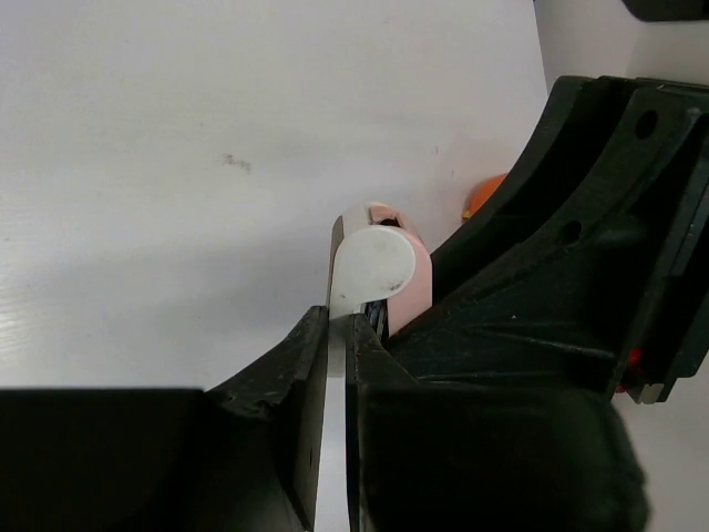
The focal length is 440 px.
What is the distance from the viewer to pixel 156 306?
33.4 cm

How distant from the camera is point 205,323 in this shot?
1.167ft

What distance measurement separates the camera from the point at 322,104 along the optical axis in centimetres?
44.0

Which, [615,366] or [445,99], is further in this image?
[445,99]

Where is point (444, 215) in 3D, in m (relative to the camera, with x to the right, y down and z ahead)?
(0.111, -0.067, 0.536)

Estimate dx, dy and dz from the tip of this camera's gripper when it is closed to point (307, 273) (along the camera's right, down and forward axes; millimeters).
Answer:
(-39, -14, 266)

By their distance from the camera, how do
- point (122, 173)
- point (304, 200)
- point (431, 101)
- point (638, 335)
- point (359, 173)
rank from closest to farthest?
point (638, 335)
point (122, 173)
point (304, 200)
point (359, 173)
point (431, 101)

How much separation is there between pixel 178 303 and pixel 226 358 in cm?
6.1

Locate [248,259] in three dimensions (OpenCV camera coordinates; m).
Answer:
(-0.093, -0.009, 0.382)

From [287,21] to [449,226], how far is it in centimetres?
28.7

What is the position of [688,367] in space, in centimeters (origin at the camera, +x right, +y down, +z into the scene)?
(10.7, 3.1, 13.8)

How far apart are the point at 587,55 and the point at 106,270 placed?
30.28 inches

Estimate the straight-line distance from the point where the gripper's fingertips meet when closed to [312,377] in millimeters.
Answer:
63

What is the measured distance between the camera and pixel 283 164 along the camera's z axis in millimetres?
409

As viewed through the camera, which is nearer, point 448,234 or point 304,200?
point 304,200

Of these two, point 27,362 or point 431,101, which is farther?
point 431,101

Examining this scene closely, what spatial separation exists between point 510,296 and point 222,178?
11.77 inches

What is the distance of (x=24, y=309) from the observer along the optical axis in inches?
11.27

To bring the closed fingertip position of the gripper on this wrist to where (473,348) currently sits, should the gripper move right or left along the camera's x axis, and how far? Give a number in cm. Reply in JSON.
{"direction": "right", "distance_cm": 4.6}

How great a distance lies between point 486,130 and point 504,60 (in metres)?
0.13

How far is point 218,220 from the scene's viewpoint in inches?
14.50

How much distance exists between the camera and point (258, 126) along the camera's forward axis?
396 millimetres

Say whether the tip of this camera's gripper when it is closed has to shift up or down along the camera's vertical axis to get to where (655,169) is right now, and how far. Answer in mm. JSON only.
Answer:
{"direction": "up", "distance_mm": 42}

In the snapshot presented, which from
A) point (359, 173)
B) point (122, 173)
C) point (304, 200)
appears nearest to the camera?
point (122, 173)

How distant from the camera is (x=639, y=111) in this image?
0.12 m

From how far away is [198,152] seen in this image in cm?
36.2

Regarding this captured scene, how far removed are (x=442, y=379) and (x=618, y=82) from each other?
11.5 cm
